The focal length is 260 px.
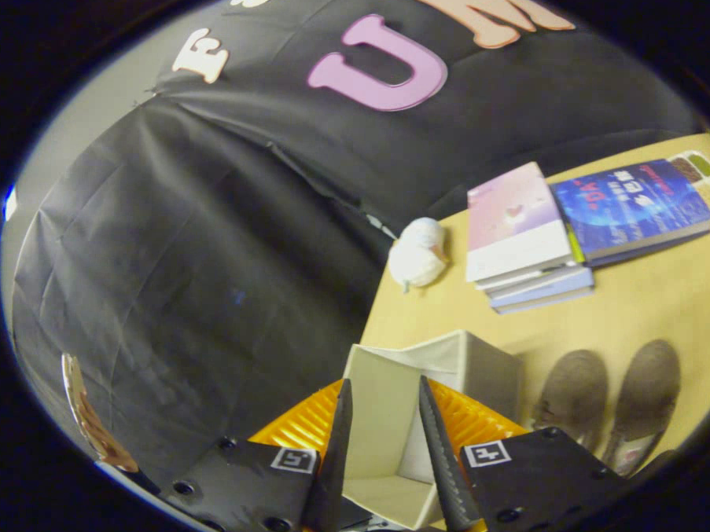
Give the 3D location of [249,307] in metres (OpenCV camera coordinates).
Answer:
(-0.281, 0.121, 0.635)

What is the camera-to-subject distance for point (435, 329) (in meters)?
0.469

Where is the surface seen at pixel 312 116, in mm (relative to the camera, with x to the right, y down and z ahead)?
(-139, -505, 634)

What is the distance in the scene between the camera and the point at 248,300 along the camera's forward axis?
63.9 cm

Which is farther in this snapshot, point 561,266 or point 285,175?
point 285,175

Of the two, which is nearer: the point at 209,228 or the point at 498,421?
the point at 498,421

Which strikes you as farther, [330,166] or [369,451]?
[330,166]

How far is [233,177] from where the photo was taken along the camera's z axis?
0.694m

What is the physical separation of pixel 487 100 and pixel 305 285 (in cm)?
74.5

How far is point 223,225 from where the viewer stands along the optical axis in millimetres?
650

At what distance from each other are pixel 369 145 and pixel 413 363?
65.2 cm

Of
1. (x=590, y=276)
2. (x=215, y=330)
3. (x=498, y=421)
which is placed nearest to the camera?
(x=498, y=421)

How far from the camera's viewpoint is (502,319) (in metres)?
0.355

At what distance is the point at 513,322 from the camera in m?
0.334

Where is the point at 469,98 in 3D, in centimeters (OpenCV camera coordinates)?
(25.2, -47.1, 44.4)

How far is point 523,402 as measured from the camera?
0.240 metres

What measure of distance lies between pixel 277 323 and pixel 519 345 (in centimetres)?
57.3

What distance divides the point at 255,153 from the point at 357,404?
33.43 inches

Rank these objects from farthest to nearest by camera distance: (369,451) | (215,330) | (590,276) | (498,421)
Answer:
(215,330) > (369,451) > (590,276) > (498,421)

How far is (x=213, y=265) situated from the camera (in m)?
0.616

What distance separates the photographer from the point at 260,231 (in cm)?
70.3

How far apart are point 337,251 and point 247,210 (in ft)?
1.036

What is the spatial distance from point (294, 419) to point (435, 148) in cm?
72.0
